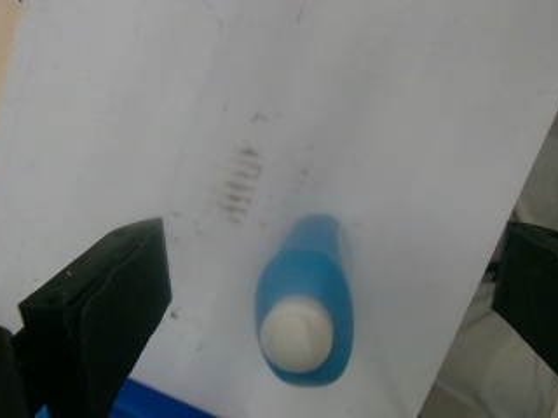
Input: Point to a blue bottle.
Output: (307, 296)
Input: Estimate the distance from the camera to the point at (438, 94). Use a full sentence.
Output: The point at (438, 94) has a depth from the camera of 0.323 meters.
